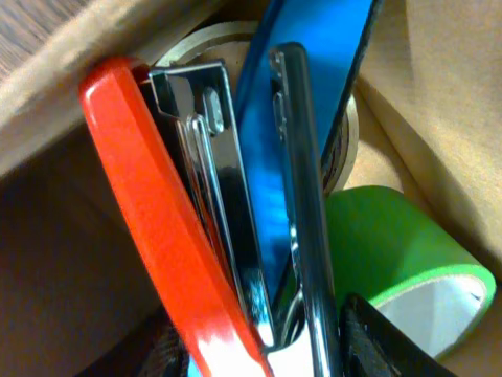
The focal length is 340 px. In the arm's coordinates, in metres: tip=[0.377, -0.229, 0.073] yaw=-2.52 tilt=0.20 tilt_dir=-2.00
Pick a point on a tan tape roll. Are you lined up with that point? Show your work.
Tan tape roll: at (213, 38)
Going straight down, the gripper lands at: (267, 309)
Gap right in the image ≈ -0.011 m
Gap up in the image ≈ 0.073 m
Image right, in the arm's axes = (cos(yaw), sin(yaw)) = (cos(-2.52), sin(-2.52)) = (-0.813, -0.582)
Image up, in the arm's axes = (-sin(yaw), cos(yaw)) = (0.582, -0.813)
Move = gap right × image right + gap up × image up = -0.011 × (-0.813, -0.582) + 0.073 × (0.582, -0.813) = (0.051, -0.053) m
Goal = tip + move = (0.377, -0.229) + (0.051, -0.053) = (0.428, -0.282) m
Length of the move = √(0.051² + (-0.053)²) = 0.074 m
Lined up (within 0.02 m)? 0.074 ≥ 0.02, so no
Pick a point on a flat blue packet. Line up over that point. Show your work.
Flat blue packet: at (335, 52)
Going straight down, the gripper lands at: (267, 309)
Gap right in the image ≈ 0.016 m
Gap up in the image ≈ 0.066 m
Image right, in the arm's axes = (cos(yaw), sin(yaw)) = (cos(-2.52), sin(-2.52)) = (-0.813, -0.582)
Image up, in the arm's axes = (-sin(yaw), cos(yaw)) = (0.582, -0.813)
Move = gap right × image right + gap up × image up = 0.016 × (-0.813, -0.582) + 0.066 × (0.582, -0.813) = (0.025, -0.063) m
Goal = tip + move = (0.377, -0.229) + (0.025, -0.063) = (0.402, -0.292) m
Length of the move = √(0.025² + (-0.063)²) = 0.068 m
Already lined up (within 0.02 m)? 0.068 ≥ 0.02, so no
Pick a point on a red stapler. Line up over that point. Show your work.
Red stapler: at (161, 219)
Going straight down, the gripper lands at: (267, 309)
Gap right in the image ≈ -0.023 m
Gap up in the image ≈ 0.037 m
Image right, in the arm's axes = (cos(yaw), sin(yaw)) = (cos(-2.52), sin(-2.52)) = (-0.813, -0.582)
Image up, in the arm's axes = (-sin(yaw), cos(yaw)) = (0.582, -0.813)
Move = gap right × image right + gap up × image up = -0.023 × (-0.813, -0.582) + 0.037 × (0.582, -0.813) = (0.040, -0.017) m
Goal = tip + move = (0.377, -0.229) + (0.040, -0.017) = (0.417, -0.246) m
Length of the move = √(0.040² + (-0.017)²) = 0.043 m
Already lined up (within 0.02 m)? 0.043 ≥ 0.02, so no
